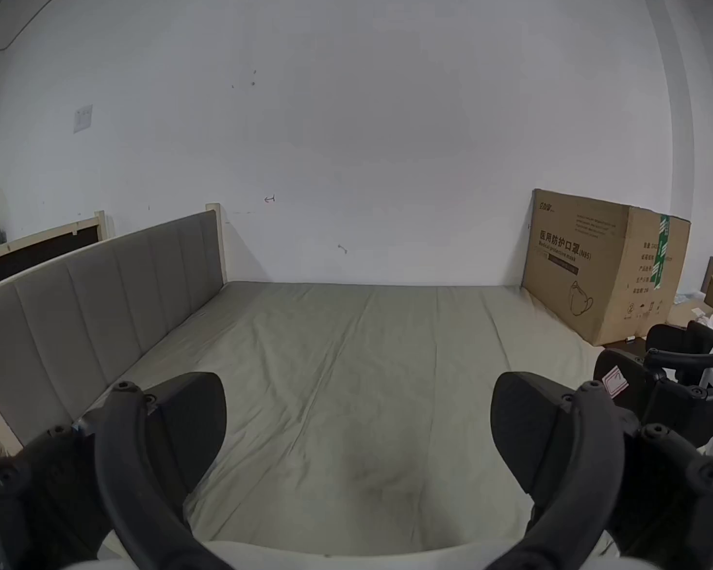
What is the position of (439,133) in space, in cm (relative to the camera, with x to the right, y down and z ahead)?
(36.2, -64.7, 103.6)

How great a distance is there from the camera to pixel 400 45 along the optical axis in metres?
0.880

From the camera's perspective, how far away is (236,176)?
1.127 metres

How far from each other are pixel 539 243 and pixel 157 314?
1.588 m

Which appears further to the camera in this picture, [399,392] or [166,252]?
[166,252]

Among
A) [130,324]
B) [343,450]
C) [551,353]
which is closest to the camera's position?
[343,450]

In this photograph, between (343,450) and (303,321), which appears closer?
(343,450)

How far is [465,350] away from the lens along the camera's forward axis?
791 millimetres

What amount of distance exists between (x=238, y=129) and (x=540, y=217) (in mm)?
1474

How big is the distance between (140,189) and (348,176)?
114.9 centimetres

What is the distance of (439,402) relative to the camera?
0.600 meters

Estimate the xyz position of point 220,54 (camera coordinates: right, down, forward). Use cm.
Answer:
(-65.9, -107.0, 88.9)

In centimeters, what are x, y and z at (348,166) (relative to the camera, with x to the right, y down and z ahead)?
(-3.4, -50.7, 110.7)

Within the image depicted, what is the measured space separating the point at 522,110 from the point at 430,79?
47.0cm

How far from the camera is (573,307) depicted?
0.875 m

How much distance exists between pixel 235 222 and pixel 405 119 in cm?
91.0

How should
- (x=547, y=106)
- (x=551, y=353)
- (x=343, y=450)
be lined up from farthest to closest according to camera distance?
1. (x=547, y=106)
2. (x=551, y=353)
3. (x=343, y=450)

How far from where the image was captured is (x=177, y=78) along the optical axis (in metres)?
0.923

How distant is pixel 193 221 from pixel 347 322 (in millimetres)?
720

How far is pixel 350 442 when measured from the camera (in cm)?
50.1

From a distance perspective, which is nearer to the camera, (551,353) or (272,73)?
(551,353)

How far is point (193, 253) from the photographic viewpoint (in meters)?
0.969

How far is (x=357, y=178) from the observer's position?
1.127 m
